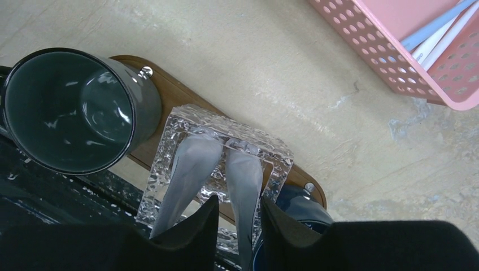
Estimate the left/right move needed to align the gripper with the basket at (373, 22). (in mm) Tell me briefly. 107 millimeters right.
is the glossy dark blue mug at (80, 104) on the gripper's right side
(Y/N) N
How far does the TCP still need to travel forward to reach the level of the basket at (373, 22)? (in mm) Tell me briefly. About 120 millimeters.
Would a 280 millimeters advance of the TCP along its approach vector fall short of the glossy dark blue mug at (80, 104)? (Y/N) N
